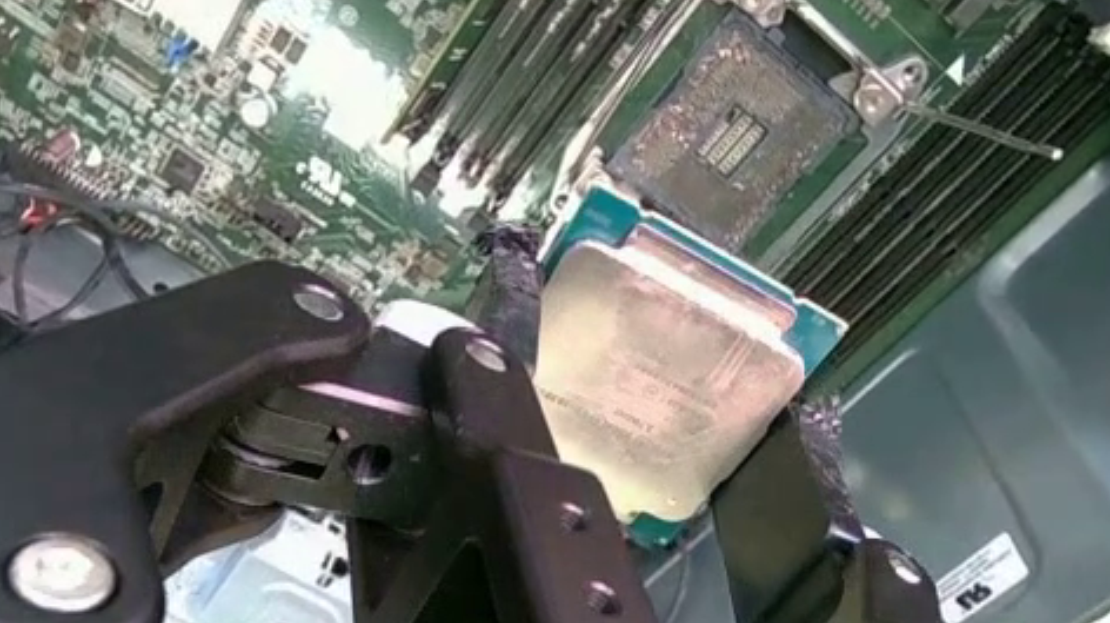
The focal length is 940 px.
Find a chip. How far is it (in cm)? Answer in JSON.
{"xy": [737, 132], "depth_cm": 27.9}
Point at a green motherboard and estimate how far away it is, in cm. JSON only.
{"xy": [304, 156], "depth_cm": 29.2}
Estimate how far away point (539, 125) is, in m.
0.28
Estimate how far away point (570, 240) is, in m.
0.14
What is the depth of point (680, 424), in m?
0.15
